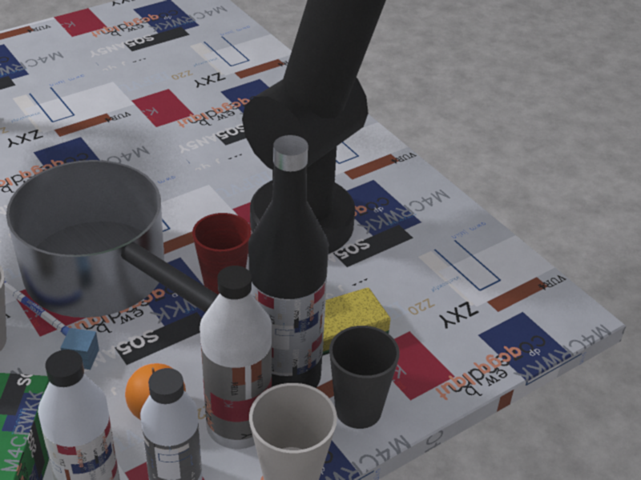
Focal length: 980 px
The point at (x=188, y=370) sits 41.3 in from the camera.
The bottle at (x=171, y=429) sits 33.8 in from the camera.
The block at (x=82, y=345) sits 40.6 in from the camera.
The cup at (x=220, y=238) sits 44.7 in from the camera.
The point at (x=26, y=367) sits 41.0 in from the camera.
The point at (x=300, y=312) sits 36.9 in from the camera.
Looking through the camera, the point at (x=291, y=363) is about 38.7 in away.
